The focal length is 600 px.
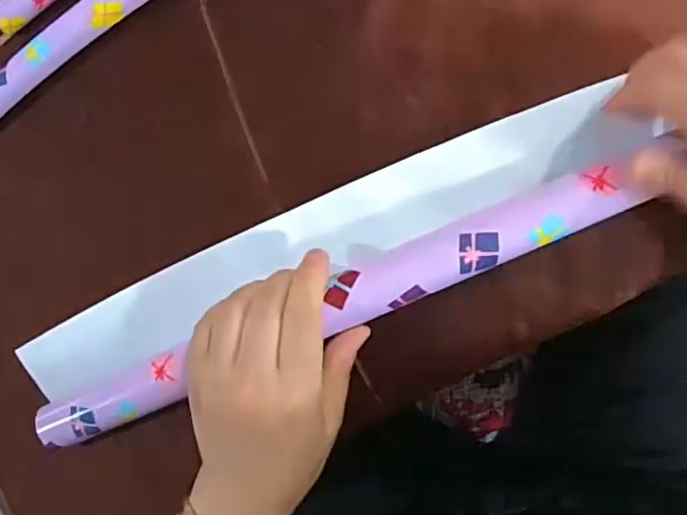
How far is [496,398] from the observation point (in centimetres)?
55.7

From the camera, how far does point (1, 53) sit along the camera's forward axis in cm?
39.8

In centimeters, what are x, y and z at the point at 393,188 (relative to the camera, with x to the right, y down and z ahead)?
(2.7, -3.7, 32.5)

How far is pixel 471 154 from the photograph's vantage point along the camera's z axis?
0.315 metres

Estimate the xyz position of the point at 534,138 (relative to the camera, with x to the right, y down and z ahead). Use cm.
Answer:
(10.0, -6.4, 30.4)

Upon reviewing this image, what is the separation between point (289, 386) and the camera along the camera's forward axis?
27.5cm

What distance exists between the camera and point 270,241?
33.9cm

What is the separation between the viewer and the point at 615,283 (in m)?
0.308

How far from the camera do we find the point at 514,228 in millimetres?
289

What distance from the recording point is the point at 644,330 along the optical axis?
1.585 ft

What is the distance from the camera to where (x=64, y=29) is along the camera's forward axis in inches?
13.78

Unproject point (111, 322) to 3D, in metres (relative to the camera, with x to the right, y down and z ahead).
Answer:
(-0.143, 0.038, 0.345)
